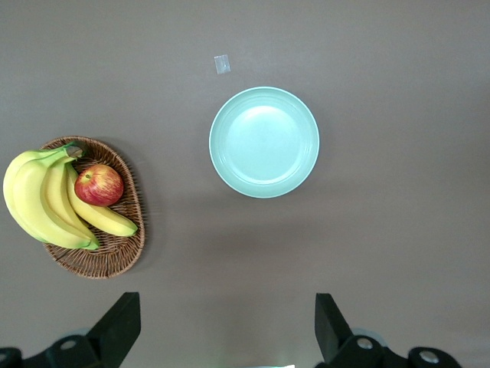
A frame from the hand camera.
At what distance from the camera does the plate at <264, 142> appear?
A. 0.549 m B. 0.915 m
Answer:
A
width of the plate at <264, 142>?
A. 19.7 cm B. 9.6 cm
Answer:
A
